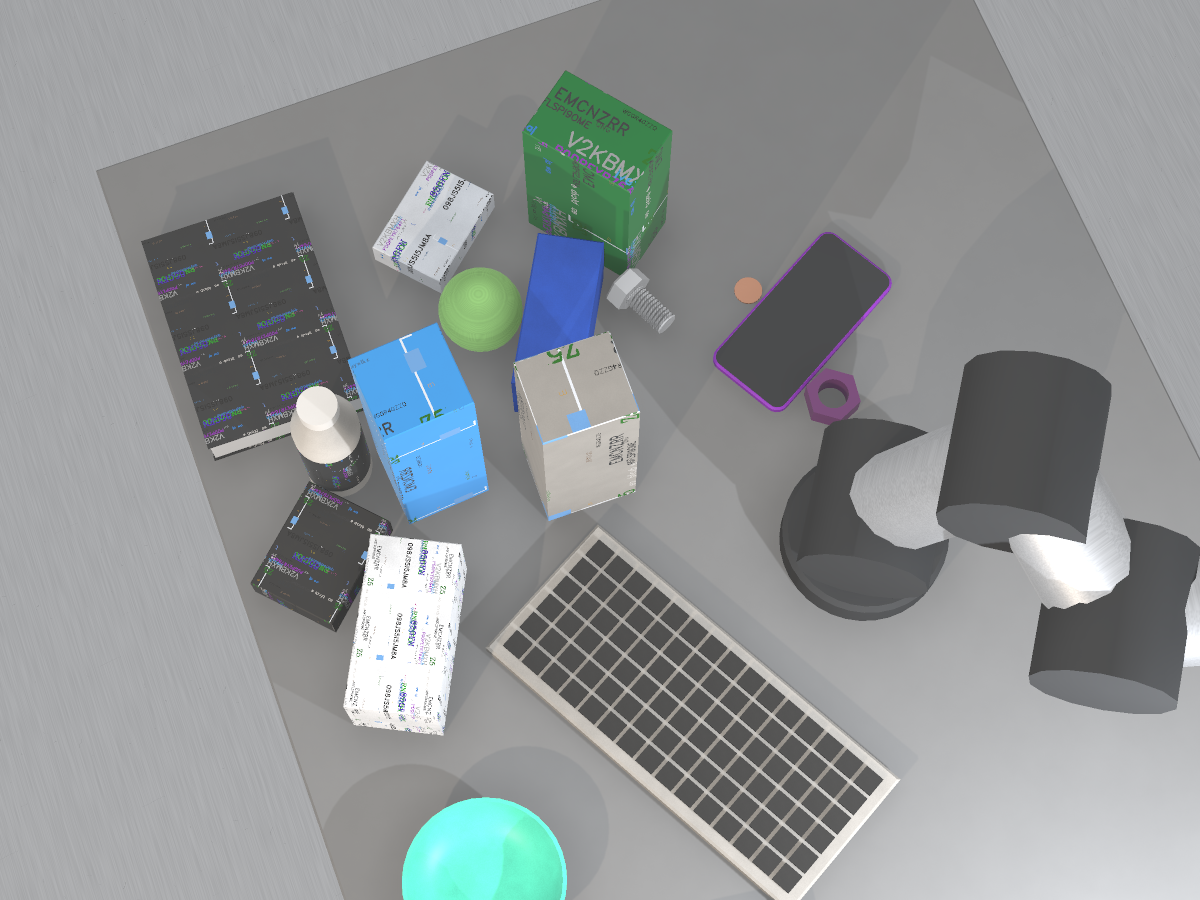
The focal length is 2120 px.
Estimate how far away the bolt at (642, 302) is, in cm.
169.6
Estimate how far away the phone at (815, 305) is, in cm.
178.8
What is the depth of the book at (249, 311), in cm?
175.9
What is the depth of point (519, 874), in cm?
157.1
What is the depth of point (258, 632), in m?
1.631
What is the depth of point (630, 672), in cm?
160.4
